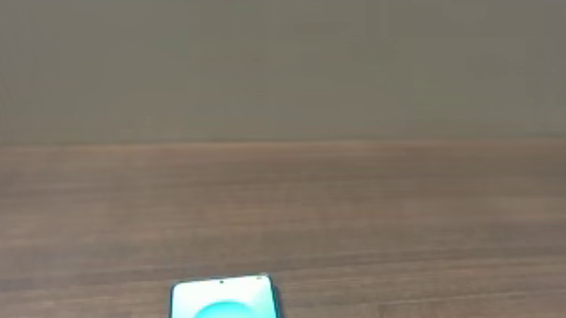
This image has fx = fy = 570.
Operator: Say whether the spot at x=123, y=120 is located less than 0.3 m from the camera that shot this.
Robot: No
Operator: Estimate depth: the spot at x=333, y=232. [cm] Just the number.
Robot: 46.0
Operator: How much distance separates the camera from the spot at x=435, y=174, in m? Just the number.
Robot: 0.557
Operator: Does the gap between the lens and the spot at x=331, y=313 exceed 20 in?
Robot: No
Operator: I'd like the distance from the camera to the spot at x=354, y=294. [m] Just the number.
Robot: 0.387
